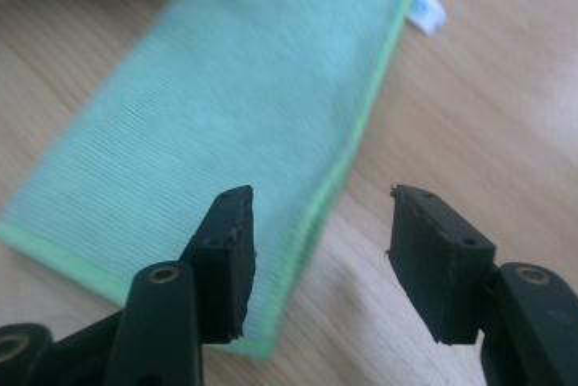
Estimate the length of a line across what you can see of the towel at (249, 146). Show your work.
True span ≈ 13.3 cm
Endpoints: (103, 84), (341, 186)
Apparent span = √((341 - 103)² + (186 - 84)²) = 259 px
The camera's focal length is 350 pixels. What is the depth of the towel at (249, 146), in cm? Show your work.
Distance from the camera = focal length · true span / apparent span = 350 · 13.3 / 259 = 18.0 cm
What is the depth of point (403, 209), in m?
0.09
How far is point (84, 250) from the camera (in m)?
0.14
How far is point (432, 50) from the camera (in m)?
0.20
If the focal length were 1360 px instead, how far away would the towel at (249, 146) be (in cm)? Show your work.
Distance from the camera = focal length · true span / apparent span = 1360 · 13.3 / 259 = 69.8 cm
